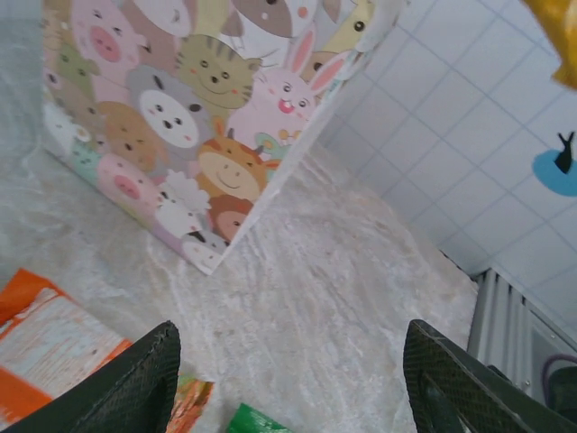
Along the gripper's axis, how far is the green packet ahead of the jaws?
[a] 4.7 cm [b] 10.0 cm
b
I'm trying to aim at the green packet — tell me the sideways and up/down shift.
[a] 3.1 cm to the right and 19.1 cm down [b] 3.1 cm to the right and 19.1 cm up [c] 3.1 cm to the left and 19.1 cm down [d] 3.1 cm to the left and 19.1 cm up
c
